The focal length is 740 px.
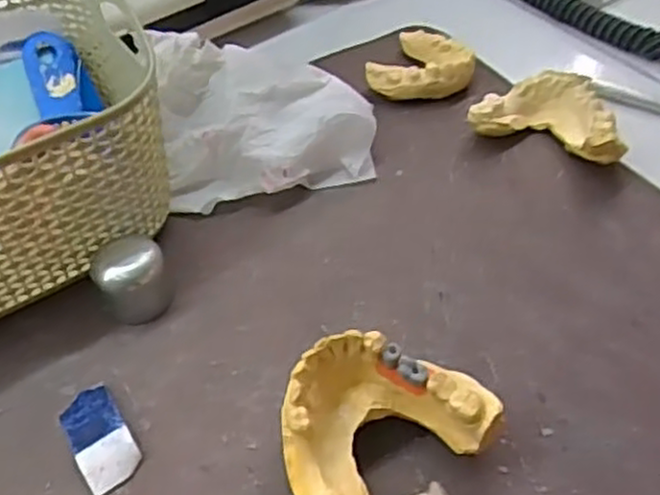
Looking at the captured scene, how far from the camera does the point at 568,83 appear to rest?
1.242 feet

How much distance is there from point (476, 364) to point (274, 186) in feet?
0.401

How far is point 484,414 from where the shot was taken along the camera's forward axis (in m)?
0.250

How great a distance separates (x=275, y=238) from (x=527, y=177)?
126 mm

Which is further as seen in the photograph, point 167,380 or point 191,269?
point 191,269

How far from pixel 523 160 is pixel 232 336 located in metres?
0.172

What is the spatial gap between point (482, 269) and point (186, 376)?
0.440 feet

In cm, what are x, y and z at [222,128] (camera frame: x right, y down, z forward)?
(-5.1, -5.6, 35.0)

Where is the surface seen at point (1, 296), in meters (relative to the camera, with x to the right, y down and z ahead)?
(-0.132, 0.020, 0.295)

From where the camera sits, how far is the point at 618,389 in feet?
0.942

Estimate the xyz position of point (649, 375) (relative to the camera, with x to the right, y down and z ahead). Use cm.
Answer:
(12.4, 5.0, 29.2)

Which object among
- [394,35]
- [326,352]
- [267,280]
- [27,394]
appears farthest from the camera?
[394,35]

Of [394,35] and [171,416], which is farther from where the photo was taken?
[394,35]

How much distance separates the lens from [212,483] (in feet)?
0.860

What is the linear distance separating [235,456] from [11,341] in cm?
10.9

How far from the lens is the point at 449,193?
0.357 meters

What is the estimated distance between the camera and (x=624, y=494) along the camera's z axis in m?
0.260

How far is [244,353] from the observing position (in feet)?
0.973

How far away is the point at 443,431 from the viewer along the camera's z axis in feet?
0.853

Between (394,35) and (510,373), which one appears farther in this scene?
(394,35)

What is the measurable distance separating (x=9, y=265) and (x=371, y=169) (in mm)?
172

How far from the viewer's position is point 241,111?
0.350 metres

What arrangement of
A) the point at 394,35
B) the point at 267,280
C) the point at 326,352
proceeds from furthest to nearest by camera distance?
the point at 394,35 > the point at 267,280 > the point at 326,352
